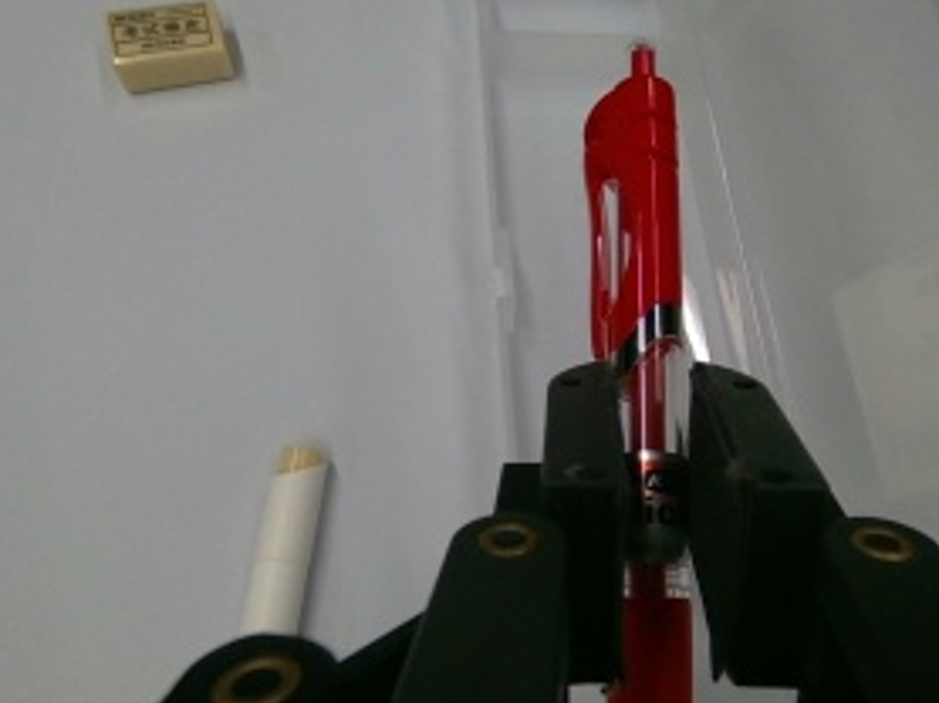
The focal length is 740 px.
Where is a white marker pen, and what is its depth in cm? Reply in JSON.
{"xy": [295, 488], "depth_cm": 18.0}
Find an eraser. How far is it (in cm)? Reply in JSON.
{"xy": [167, 38], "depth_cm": 22.2}
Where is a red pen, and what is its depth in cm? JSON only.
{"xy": [629, 133], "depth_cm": 10.2}
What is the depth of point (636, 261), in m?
0.10
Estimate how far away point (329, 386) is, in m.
0.20
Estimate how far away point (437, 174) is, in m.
0.23
